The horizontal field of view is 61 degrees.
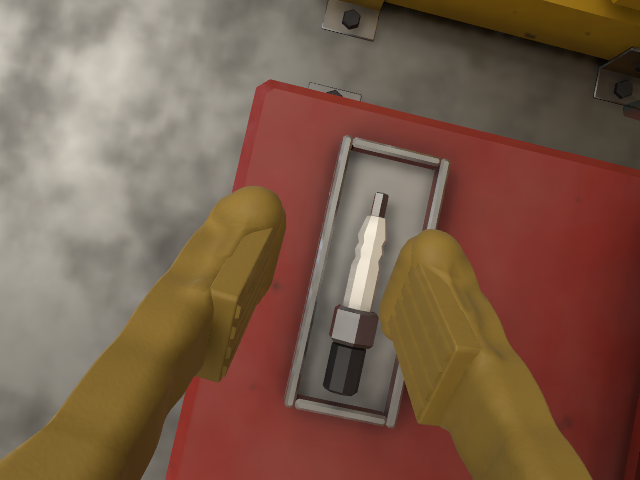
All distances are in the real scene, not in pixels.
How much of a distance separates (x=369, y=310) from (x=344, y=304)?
0.033 feet

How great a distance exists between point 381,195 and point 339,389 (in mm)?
77

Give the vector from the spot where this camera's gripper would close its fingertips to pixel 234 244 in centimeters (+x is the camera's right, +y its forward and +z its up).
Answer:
(-2.1, -2.6, 0.4)

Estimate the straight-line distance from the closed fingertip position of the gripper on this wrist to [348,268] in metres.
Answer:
0.088

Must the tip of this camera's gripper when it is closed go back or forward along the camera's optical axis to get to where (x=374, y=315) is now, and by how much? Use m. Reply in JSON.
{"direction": "forward", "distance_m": 0.073}

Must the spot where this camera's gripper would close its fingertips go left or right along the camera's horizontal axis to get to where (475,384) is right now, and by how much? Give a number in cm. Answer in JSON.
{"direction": "right", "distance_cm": 2.5}

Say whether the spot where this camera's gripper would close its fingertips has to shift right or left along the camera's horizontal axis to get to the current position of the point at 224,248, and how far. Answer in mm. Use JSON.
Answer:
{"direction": "left", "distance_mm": 23}

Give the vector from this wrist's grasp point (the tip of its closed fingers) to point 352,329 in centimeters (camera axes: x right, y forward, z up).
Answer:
(0.9, 6.9, -2.9)

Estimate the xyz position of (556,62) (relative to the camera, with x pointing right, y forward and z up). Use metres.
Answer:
(0.127, 0.290, 0.095)

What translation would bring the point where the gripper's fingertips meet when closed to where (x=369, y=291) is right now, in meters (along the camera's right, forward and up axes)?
(0.015, 0.074, -0.015)

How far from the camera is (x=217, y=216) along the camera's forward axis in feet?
0.385

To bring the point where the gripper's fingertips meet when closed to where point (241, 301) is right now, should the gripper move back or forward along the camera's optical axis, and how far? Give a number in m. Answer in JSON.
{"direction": "back", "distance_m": 0.038}

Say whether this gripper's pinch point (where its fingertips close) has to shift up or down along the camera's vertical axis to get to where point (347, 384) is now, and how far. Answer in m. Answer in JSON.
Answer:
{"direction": "down", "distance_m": 0.050}

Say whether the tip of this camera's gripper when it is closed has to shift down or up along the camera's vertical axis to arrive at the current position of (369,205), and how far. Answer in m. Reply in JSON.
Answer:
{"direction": "up", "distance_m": 0.020}

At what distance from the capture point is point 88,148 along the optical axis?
268 mm

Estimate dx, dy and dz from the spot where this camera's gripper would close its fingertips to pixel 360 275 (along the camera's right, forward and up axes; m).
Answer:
(0.012, 0.074, -0.008)

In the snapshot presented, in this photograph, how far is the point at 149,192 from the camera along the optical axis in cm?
27.0

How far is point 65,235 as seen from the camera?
0.870 feet

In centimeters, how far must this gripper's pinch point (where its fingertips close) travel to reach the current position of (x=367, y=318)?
7.6
